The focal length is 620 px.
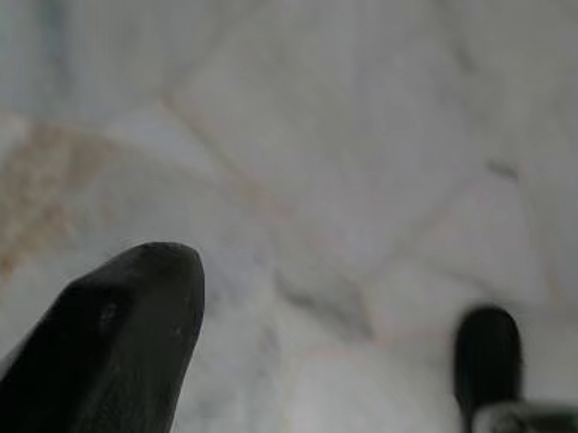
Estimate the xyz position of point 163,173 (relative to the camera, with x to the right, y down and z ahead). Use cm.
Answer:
(-14.0, -4.8, 71.3)

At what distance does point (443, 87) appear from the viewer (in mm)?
665

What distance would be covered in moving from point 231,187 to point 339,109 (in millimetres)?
150

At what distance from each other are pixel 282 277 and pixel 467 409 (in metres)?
0.240

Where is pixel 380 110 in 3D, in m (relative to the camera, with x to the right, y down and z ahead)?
(0.102, -0.117, 0.676)

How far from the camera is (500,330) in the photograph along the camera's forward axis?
2.002 feet

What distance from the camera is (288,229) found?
0.683 metres

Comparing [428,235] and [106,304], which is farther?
[428,235]

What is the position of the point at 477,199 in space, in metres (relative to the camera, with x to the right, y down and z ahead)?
(0.206, -0.018, 0.648)

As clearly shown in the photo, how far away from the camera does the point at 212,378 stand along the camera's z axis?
68.4cm

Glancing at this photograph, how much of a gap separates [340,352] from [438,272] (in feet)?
0.450

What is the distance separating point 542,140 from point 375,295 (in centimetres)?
24.8

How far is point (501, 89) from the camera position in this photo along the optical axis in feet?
2.144

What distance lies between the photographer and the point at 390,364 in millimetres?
651

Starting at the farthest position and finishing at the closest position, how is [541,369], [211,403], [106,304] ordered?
[211,403] > [541,369] > [106,304]

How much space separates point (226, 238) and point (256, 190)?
0.063 metres

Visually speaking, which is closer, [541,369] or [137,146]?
[541,369]

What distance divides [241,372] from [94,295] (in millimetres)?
625

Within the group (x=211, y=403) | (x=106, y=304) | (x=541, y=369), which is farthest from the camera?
(x=211, y=403)

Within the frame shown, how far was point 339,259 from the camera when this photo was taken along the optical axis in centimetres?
67.0

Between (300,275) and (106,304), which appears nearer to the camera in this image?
(106,304)

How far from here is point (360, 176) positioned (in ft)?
2.210

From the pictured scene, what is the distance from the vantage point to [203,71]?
0.719 meters
